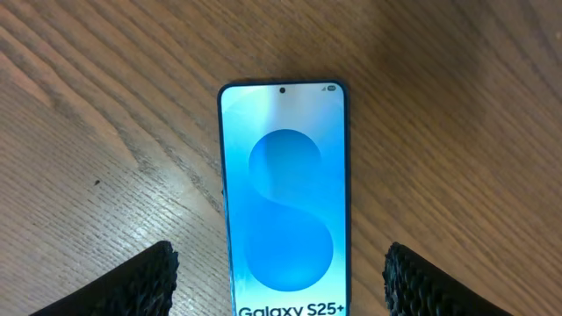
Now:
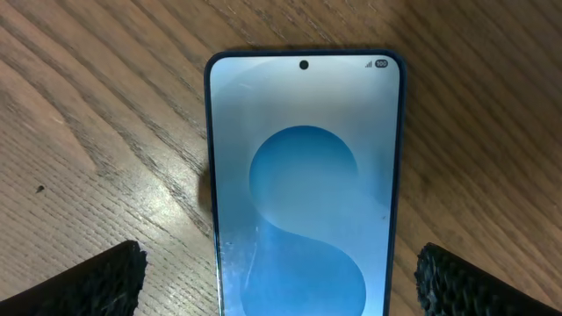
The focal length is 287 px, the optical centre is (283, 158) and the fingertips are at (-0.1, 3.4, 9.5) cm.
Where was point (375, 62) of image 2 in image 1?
[327, 87]
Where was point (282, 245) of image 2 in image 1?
[273, 213]
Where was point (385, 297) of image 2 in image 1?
[347, 250]
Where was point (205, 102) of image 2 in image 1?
[217, 117]
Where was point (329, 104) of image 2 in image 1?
[300, 115]
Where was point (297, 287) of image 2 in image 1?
[284, 245]
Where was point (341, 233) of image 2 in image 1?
[313, 204]
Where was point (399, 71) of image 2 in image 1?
[343, 93]
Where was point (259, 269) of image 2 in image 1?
[257, 232]
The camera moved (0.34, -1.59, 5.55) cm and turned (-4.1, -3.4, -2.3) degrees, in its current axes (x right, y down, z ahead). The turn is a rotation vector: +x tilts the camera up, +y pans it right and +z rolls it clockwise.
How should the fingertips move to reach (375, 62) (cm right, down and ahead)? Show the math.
In image 1: (327, 87)
Lens distortion: small
Without the rotation = (327, 87) rotated by (4.1, 3.4, 2.3) degrees = (349, 66)
Shift in x = 349 - 375 = -26 px
Pixels from centre = 349 - 283 = 66 px
Depth = (focal length × move right - pixels from centre × move ahead) / shift = (287 × 0.34 - 66 × 5.55) / (-26) = (97.58 - 366.3) / (-26) = -268.72 / (-26) = 10.3 cm
Right of the camera = (x - centre x) × depth / focal length = (375 - 283) × 10.3 / 287 = 3.3 cm
Down from the camera = (y - centre y) × depth / focal length = (62 - 158) × 10.3 / 287 = -3.4 cm
From the fingertips = (right, down, depth) - fingertips = (3.3, -3.4, 10.3) - (-0.1, 3.4, 9.5) = (3.4, -6.8, 0.8) cm
Between the fingers? no
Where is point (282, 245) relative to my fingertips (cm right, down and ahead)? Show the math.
In image 1: (273, 213)
Lens distortion: small
Without the rotation = (273, 213) rotated by (4.1, 3.4, 2.3) degrees = (288, 192)
Shift in y = 192 - 245 = -53 px
Pixels from centre = 192 - 158 = 34 px
Depth = (focal length × move down - pixels from centre × move ahead) / shift = (287 × (-1.59) - 34 × 5.55) / (-53) = (-456.33 - 188.7) / (-53) = -645.03 / (-53) = 12.2 cm
Right of the camera = (x - centre x) × depth / focal length = (282 - 283) × 12.2 / 287 = 0.0 cm
Down from the camera = (y - centre y) × depth / focal length = (245 - 158) × 12.2 / 287 = 3.7 cm
From the fingertips = (right, down, depth) - fingertips = (0.0, 3.7, 12.2) - (-0.1, 3.4, 9.5) = (0.1, 0.3, 2.7) cm
Between the fingers? no
